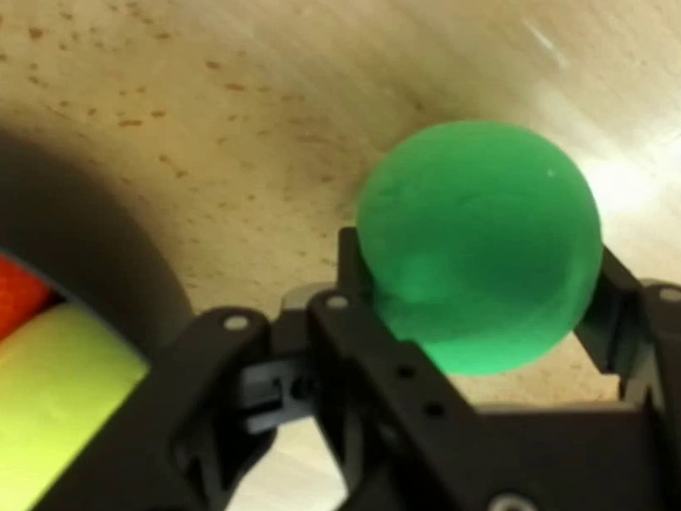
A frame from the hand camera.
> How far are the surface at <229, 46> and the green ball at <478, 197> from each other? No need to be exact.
About 7 cm.
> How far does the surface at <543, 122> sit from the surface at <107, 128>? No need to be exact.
About 12 cm.
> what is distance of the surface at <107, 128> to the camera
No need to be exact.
About 17 cm.
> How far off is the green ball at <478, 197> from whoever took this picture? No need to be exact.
About 13 cm.
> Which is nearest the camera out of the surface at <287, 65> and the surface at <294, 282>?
The surface at <287, 65>.
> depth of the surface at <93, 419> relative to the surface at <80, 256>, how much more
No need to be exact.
About 2 cm.
